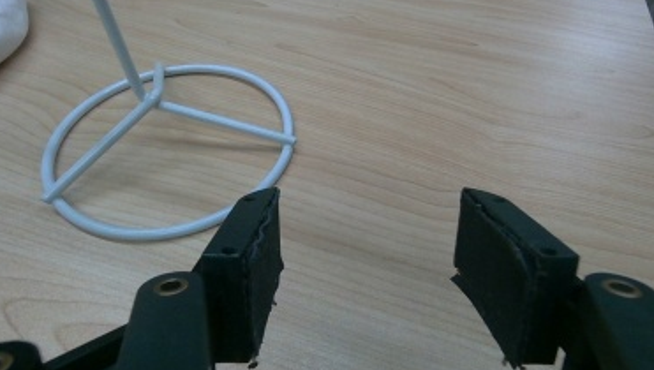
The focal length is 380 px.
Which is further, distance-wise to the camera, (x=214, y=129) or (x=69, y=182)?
(x=214, y=129)

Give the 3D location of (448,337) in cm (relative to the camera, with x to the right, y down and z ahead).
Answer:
(4.8, 6.1, 14.9)

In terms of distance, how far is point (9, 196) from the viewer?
195 mm

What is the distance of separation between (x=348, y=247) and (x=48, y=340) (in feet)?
0.410

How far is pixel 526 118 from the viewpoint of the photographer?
0.770ft

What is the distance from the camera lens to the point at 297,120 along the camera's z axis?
0.232m

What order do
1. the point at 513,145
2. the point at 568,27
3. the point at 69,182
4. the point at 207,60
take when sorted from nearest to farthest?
1. the point at 69,182
2. the point at 513,145
3. the point at 207,60
4. the point at 568,27

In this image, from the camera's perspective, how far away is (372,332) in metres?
0.151

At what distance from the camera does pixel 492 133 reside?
8.89 inches

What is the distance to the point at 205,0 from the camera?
332mm

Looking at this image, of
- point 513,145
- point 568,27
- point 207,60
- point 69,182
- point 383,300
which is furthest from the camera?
point 568,27

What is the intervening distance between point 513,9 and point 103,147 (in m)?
0.330

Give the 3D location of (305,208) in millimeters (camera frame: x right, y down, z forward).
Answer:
(-10, 12, 190)

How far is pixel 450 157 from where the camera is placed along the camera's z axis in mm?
213

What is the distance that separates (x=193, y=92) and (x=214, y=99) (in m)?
0.017

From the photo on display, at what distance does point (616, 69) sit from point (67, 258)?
0.357 m

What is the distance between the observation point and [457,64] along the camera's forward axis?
0.893 feet

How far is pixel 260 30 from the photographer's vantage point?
300mm

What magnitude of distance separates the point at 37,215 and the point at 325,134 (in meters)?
0.150

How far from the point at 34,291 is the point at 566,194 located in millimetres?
254

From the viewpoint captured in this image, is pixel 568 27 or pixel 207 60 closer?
pixel 207 60

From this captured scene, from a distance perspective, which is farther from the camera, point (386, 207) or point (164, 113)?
point (164, 113)

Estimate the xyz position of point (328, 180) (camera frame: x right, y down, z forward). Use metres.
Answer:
(0.001, -0.002, 0.202)
